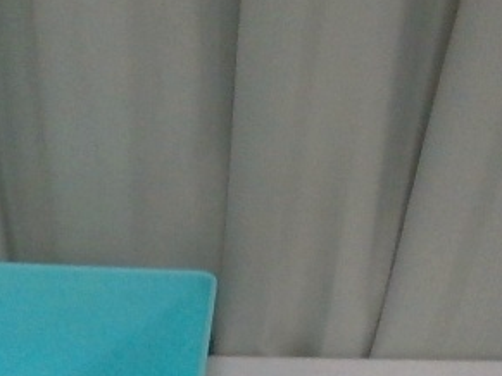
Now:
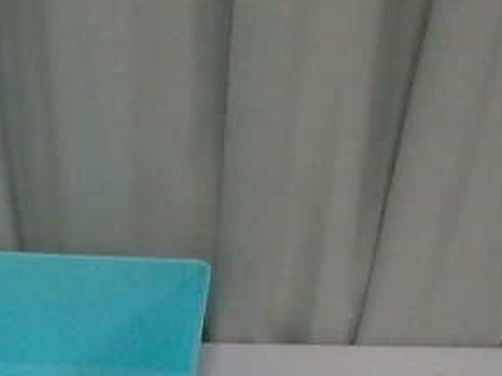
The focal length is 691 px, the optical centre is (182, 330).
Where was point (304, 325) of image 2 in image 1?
[316, 336]
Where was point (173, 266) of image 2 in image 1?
[175, 278]
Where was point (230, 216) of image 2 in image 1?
[237, 222]
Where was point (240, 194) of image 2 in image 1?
[249, 198]
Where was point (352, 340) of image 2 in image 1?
[367, 353]
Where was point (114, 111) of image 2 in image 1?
[111, 108]
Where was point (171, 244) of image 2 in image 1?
[173, 252]
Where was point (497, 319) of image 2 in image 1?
out of view
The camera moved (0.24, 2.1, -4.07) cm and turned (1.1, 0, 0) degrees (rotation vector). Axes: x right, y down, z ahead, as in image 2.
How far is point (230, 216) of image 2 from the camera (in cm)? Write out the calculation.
In image 1: (237, 222)
Lens distortion: small
Corrected for the turn = (237, 222) rotated by (-1.1, 0, 0) degrees = (237, 236)
Disparity in y = 236 - 216 = 20 px
Pixels from centre = 236 - 330 = -94 px
Depth = (focal length × move down - pixels from centre × move ahead) / disparity = (691 × 2.1 - (-94) × (-4.07)) / 20 = (1451.1 - 382.58) / 20 = 1068.52 / 20 = 53.4 cm
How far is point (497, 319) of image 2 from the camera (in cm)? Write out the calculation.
In image 1: out of view, so can't triangulate
Depth by eye ≈ 57.9 cm
